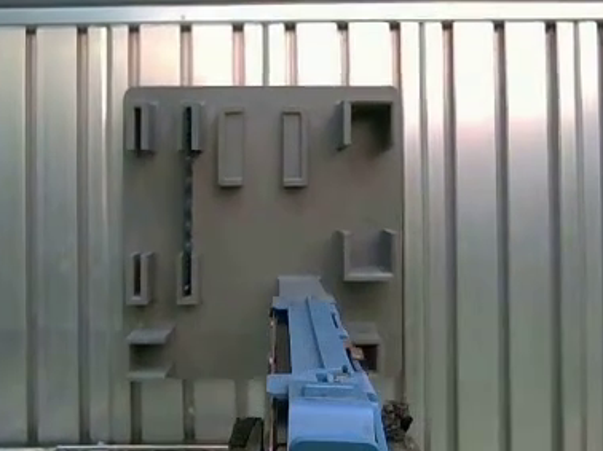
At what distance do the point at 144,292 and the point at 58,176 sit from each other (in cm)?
11.4

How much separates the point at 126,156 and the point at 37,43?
11.1cm

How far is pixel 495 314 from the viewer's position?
19.14 inches

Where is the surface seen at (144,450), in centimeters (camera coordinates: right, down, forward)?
(-11.5, 16.4, 46.8)

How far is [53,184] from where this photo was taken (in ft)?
1.54

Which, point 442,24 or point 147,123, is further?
point 442,24

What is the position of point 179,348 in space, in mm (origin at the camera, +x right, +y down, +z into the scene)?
(-91, 91, 472)

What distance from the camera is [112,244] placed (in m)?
0.47

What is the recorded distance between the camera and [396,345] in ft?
1.57

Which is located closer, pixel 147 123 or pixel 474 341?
pixel 147 123

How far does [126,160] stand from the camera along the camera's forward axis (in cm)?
46.3

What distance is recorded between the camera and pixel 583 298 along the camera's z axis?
487 millimetres

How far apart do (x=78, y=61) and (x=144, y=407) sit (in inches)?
10.50

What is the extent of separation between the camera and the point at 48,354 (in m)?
0.48

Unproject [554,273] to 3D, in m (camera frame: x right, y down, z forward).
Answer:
(0.191, 0.036, 0.486)

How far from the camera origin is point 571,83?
478 millimetres

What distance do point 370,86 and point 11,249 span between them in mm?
297

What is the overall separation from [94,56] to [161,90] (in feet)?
0.19

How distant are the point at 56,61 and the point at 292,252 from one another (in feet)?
0.75

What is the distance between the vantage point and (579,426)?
49.3cm

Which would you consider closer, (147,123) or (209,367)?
(147,123)
